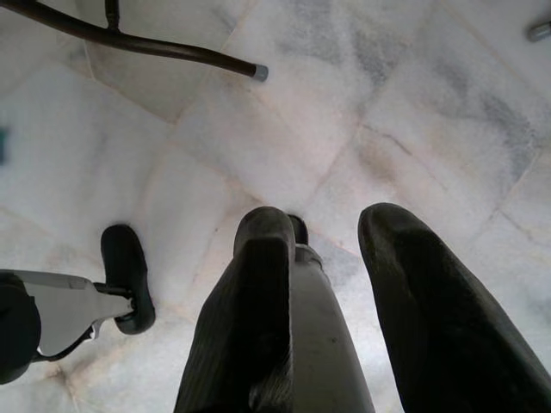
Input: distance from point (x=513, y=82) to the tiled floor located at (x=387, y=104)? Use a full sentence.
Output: The distance of point (x=513, y=82) from the tiled floor located at (x=387, y=104) is about 21.5 centimetres.
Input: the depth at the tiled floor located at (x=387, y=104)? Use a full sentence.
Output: The camera is separated from the tiled floor located at (x=387, y=104) by 60.3 centimetres.
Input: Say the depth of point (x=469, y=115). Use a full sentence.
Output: Point (x=469, y=115) appears at a camera distance of 59.9 centimetres.
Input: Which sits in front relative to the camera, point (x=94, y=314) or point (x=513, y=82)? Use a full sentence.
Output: From the camera's viewpoint, the closer of point (x=94, y=314) and point (x=513, y=82) is point (x=94, y=314).
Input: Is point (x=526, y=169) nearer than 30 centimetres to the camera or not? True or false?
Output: False.
